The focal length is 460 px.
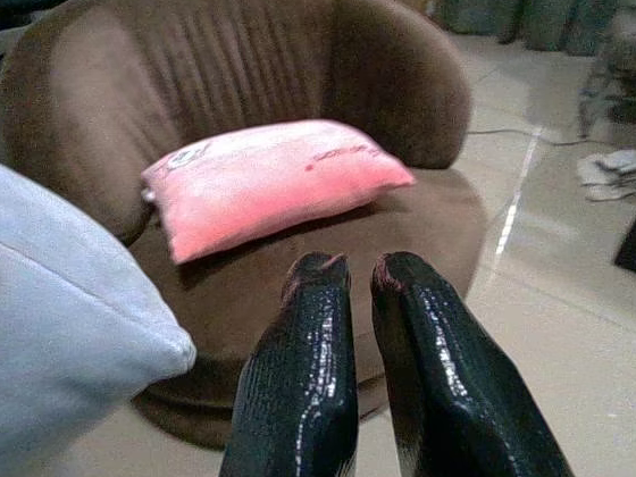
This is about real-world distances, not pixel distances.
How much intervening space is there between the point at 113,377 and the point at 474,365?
0.239 meters

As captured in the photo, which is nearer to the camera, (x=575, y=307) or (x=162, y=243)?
(x=162, y=243)

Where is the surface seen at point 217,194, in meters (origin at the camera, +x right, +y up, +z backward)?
(-0.146, 0.063, -0.665)

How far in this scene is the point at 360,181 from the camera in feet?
2.378

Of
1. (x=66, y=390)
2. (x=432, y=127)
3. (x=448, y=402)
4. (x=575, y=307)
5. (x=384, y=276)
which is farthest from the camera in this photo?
(x=575, y=307)

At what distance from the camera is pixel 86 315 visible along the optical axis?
0.245 meters

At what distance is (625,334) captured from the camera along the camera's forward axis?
3.533 feet

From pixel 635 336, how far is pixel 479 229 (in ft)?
1.813

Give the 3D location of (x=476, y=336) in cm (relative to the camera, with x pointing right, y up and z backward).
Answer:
(2.3, -1.4, -6.8)

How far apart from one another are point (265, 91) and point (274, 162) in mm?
328

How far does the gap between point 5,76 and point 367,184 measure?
57.9cm

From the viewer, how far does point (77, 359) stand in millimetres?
238

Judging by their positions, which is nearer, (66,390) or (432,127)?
(66,390)

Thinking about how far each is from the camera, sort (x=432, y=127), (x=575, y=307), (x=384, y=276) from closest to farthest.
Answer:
(x=384, y=276) < (x=432, y=127) < (x=575, y=307)

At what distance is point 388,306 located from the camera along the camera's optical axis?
0.083 m

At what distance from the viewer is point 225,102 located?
0.944 meters

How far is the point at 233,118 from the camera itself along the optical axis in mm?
959

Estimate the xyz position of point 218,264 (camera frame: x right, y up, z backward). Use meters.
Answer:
(-0.154, -0.039, -0.713)

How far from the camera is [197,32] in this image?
90.3 cm

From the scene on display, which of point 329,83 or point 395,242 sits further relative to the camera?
point 329,83

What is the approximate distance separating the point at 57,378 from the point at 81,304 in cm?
3.7

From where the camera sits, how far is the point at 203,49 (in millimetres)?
910

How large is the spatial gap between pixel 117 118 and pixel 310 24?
1.455 feet
